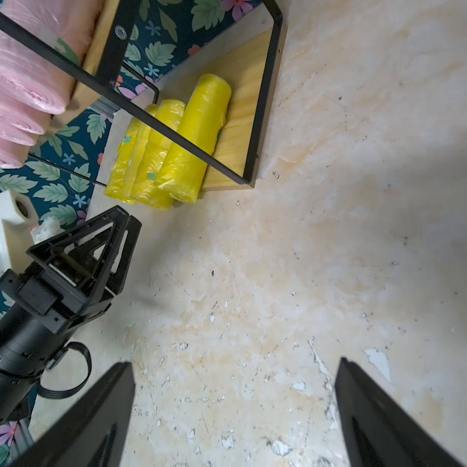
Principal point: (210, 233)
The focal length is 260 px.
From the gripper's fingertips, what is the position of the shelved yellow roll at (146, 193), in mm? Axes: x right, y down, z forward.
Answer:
[-105, -92, 241]
